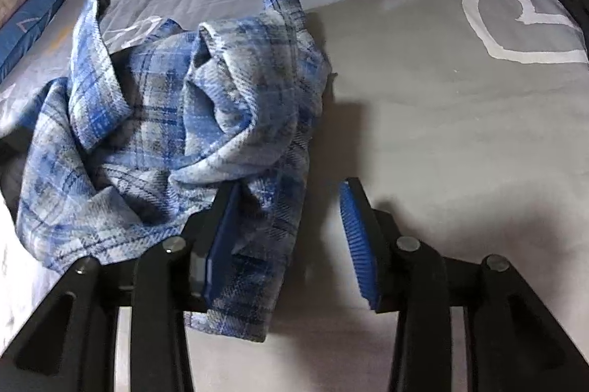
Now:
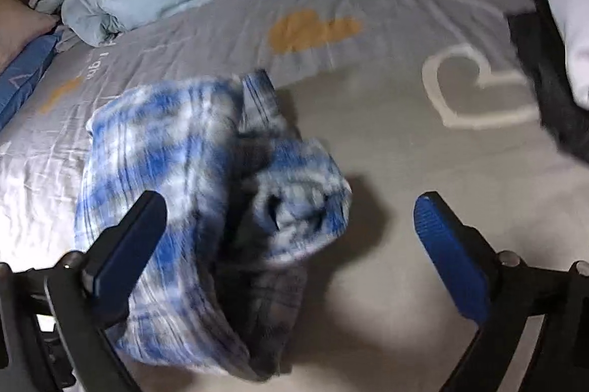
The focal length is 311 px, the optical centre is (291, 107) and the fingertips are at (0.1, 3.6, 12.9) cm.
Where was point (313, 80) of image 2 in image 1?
[343, 4]
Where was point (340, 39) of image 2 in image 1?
out of view
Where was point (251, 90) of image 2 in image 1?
[273, 2]
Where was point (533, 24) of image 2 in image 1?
out of view
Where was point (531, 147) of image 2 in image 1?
[581, 91]
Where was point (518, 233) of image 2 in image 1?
[572, 182]
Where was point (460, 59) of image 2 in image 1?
out of view
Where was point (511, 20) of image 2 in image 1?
out of view
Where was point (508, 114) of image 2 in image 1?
[555, 53]
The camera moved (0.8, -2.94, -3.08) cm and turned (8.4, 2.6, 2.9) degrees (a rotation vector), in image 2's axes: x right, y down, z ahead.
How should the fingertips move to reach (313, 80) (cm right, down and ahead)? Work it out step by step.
In image 1: (343, 4)
Lens distortion: too large to triangulate
Depth ≈ 32.3 cm
Right of the camera = (x - centre x) * depth / focal length = (313 - 291) * 32.3 / 311 = 2.3 cm
Down from the camera = (y - centre y) * depth / focal length = (80 - 107) * 32.3 / 311 = -2.8 cm
From the fingertips = (right, down, depth) - fingertips = (2.3, -2.8, 32.3) - (0.1, 3.6, 12.9) = (2.2, -6.4, 19.4) cm
Is that point where the fingertips would close? no
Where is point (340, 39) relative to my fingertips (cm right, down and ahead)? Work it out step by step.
In image 1: out of view, so can't triangulate
Depth ≈ 36.4 cm
Right of the camera ≈ 5.9 cm
Down from the camera ≈ -8.2 cm
From the fingertips = (right, down, depth) - fingertips = (5.9, -8.2, 36.4) - (0.1, 3.6, 12.9) = (5.8, -11.8, 23.5) cm
Is that point where the fingertips would close? no
